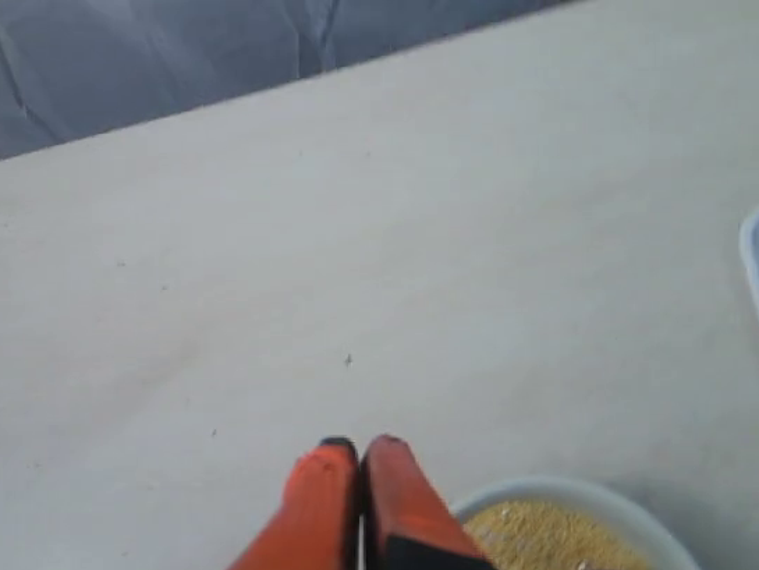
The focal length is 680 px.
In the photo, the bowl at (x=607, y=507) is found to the right of the gripper.
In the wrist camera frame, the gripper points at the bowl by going down.
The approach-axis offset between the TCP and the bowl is 14.1 cm.
